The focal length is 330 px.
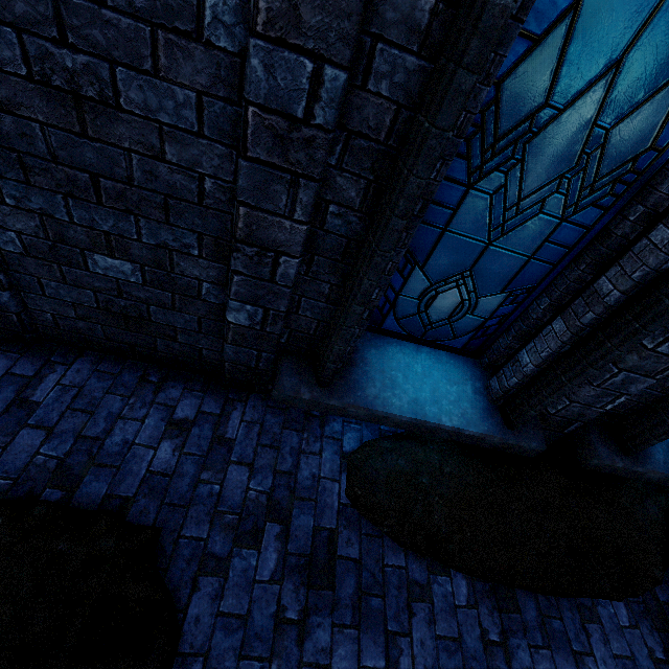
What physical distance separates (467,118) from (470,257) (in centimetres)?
118

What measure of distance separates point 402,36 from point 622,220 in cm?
187

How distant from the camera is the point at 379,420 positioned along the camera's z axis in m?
2.80

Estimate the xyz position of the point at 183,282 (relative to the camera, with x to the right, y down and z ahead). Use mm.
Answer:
(-1069, -366, 2367)

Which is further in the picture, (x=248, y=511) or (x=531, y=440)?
(x=531, y=440)

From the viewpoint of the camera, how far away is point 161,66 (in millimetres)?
1491

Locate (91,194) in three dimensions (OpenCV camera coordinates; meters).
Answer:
(-1.41, -0.81, 1.94)

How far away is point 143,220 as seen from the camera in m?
2.04

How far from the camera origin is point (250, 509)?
2.52m

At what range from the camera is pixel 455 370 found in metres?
3.19

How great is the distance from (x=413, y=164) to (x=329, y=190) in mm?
517

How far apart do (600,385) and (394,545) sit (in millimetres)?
2138

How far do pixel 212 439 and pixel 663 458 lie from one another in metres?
4.29

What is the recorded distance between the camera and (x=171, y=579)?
213 cm

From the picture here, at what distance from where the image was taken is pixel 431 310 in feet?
9.61

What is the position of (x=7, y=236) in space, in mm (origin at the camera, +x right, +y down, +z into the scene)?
(-2134, -639, 2186)

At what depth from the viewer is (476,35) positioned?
1.15m

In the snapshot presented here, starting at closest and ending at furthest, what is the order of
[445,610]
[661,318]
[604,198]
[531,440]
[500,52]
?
[500,52]
[661,318]
[604,198]
[445,610]
[531,440]

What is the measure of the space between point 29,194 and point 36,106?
556 mm

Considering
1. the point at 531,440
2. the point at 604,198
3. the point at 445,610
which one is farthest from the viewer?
the point at 531,440

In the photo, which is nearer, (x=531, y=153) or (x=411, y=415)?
(x=531, y=153)

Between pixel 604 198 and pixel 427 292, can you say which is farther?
pixel 427 292

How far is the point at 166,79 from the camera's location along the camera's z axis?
5.00 ft
